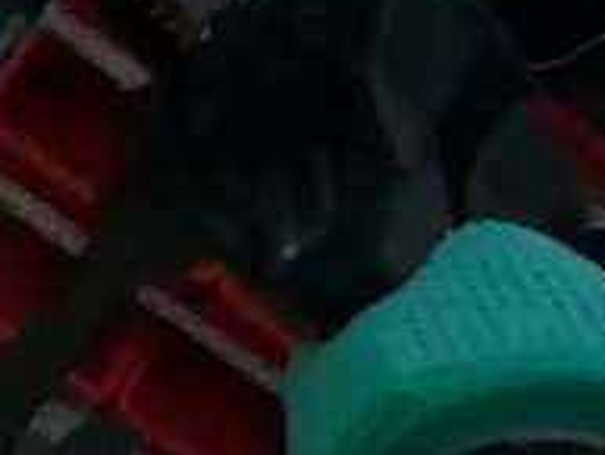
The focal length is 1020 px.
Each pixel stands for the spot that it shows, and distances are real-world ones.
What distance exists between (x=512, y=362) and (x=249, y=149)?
3.63 inches

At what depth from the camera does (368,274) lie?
0.16 meters

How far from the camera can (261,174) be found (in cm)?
18.2

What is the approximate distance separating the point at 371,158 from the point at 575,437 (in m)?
0.08

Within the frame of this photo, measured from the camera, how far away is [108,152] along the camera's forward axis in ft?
6.59

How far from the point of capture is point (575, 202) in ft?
0.66

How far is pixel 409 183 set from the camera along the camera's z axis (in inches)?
6.58

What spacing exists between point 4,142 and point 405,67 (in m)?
1.81

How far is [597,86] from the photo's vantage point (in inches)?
8.83

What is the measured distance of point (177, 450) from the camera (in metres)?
2.13

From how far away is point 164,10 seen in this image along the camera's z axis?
192 mm

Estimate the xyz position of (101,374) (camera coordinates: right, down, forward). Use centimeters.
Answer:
(-42.8, 31.2, 210.5)

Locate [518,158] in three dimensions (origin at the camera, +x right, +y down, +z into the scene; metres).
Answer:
(0.039, -0.013, 0.195)

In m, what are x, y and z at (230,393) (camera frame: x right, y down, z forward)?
(-0.174, 0.389, 2.356)

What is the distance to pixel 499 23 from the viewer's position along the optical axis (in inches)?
8.65
